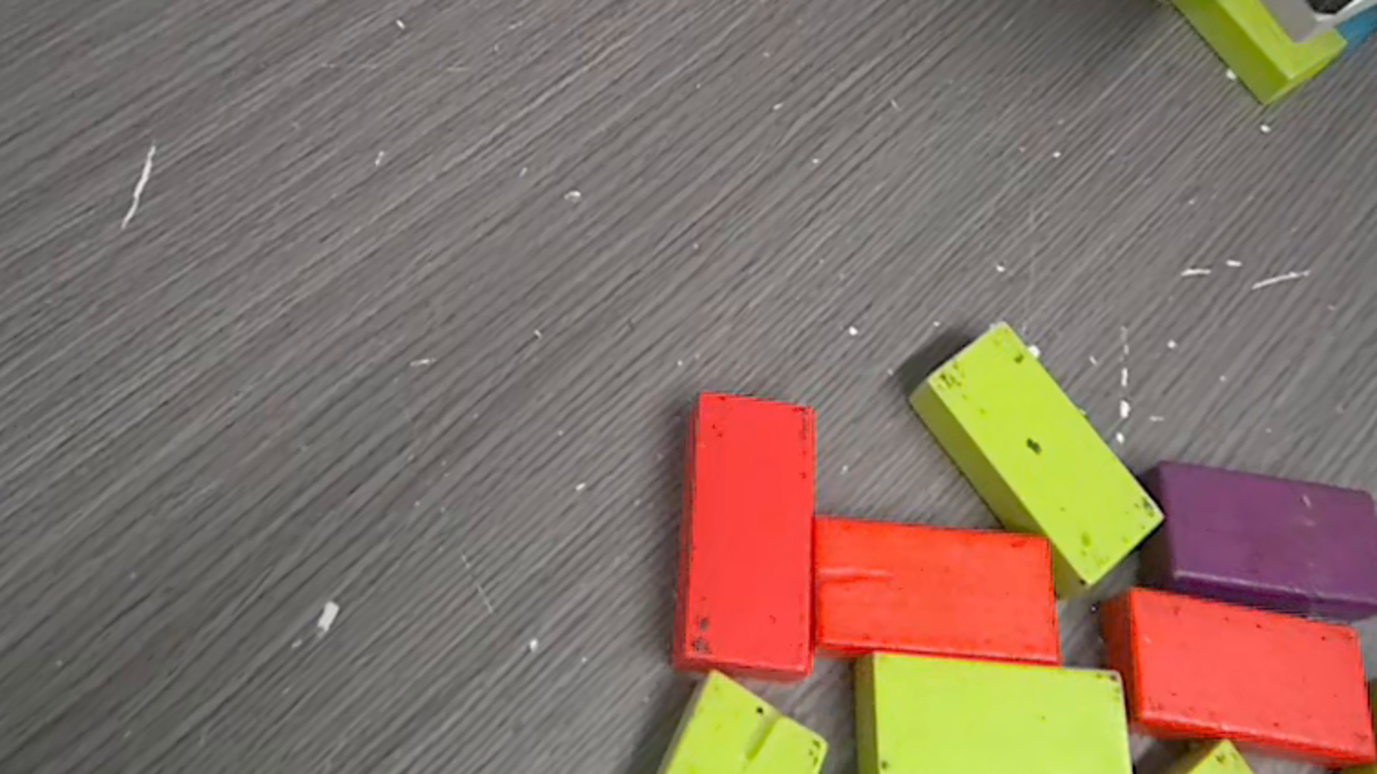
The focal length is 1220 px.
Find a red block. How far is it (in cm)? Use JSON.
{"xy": [745, 543], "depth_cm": 28.2}
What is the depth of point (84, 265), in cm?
30.5
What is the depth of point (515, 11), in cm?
36.1
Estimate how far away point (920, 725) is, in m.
0.267
